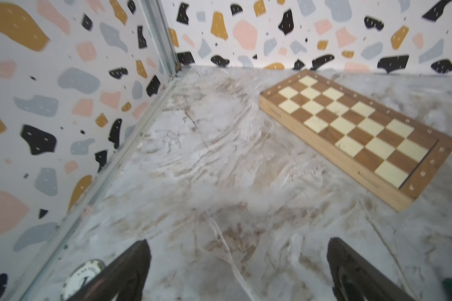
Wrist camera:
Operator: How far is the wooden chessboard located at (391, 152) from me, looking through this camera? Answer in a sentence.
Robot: The image puts the wooden chessboard at a depth of 8.5 inches.
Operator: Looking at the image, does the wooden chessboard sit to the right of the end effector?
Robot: Yes.
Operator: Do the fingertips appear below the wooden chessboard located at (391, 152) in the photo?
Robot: Yes.
